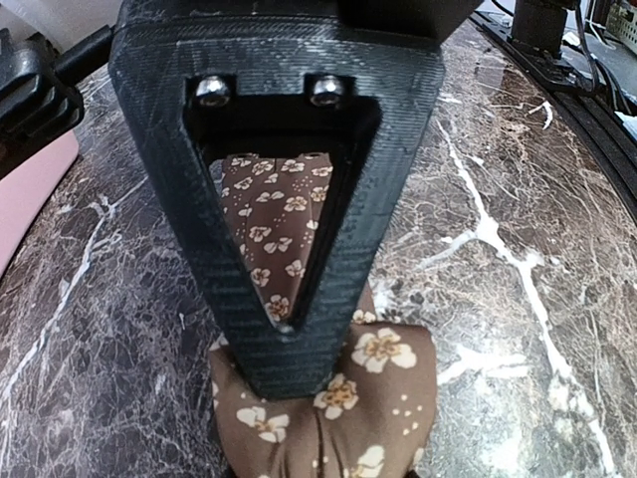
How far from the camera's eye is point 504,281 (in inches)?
5.30

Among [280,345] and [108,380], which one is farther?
[108,380]

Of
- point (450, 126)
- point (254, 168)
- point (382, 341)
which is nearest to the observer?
point (382, 341)

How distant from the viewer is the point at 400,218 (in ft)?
0.536

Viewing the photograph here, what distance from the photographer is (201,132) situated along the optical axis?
0.218 feet

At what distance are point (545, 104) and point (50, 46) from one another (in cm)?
33.0

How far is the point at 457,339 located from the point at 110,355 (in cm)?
14.7

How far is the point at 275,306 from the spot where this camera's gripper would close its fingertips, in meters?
0.050

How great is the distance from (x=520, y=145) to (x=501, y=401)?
169 millimetres

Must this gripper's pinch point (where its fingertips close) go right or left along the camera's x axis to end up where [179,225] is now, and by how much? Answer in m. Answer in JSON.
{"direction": "left", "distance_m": 0.026}

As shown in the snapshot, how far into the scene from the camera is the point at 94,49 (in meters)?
0.066

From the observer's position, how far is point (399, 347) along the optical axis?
8.1 cm

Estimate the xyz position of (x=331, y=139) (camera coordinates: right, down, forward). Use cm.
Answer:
(0.5, -2.3, 7.6)

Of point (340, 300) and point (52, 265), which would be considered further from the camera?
point (52, 265)

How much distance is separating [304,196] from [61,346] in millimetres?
144

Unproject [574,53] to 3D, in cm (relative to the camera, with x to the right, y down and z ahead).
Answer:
(33.0, -23.3, 29.1)

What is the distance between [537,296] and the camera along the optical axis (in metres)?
0.127

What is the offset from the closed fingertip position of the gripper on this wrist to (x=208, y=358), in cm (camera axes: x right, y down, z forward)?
(-4.3, -0.7, 3.4)

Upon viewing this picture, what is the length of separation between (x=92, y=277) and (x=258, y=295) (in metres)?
0.144

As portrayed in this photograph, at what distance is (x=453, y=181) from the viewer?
0.177 m

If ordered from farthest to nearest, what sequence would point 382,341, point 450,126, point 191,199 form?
point 450,126, point 382,341, point 191,199

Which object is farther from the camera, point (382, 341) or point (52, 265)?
point (52, 265)

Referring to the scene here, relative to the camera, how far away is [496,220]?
157 millimetres

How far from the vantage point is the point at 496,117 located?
218mm

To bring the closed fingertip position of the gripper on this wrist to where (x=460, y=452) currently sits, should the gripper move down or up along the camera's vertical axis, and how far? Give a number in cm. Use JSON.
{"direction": "down", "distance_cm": 1.9}

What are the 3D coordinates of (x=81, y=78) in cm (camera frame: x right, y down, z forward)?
(-6.2, -4.4, 7.1)

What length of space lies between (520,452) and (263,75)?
0.450 feet
